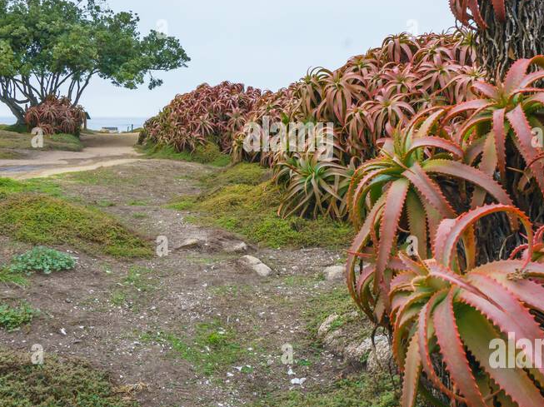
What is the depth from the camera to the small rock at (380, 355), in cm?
294.9
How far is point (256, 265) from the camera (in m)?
5.023
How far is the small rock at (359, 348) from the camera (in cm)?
323.1
